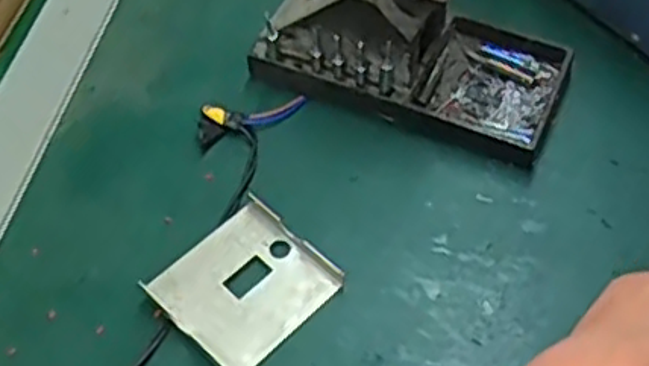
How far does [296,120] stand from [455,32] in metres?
0.11

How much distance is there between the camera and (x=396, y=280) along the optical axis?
0.40m

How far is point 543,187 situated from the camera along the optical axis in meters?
0.43

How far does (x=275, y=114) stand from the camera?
0.47m

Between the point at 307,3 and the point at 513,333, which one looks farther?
the point at 307,3

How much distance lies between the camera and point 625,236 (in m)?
0.41

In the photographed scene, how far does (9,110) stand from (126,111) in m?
0.06

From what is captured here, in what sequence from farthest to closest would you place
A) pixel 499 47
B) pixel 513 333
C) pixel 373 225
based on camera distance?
1. pixel 499 47
2. pixel 373 225
3. pixel 513 333

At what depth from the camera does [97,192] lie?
0.44 m

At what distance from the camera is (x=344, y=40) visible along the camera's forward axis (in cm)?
44.0

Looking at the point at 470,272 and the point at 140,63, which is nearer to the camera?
the point at 470,272

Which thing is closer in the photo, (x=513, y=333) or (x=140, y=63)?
(x=513, y=333)

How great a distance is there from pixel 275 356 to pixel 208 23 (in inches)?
8.93

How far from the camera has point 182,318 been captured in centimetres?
38.9

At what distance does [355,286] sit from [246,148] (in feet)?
0.33

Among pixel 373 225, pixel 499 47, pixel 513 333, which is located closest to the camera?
pixel 513 333

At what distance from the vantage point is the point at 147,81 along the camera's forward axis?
19.28 inches

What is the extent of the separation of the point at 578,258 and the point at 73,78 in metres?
0.29

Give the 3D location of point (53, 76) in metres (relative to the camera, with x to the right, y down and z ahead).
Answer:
(-0.150, -0.059, 0.491)

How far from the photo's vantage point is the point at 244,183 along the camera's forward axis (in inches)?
17.35

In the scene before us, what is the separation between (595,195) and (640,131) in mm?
52

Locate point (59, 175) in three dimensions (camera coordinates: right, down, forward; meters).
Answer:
(-0.133, -0.004, 0.447)

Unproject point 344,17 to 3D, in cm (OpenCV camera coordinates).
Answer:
(1.0, -8.3, 42.9)
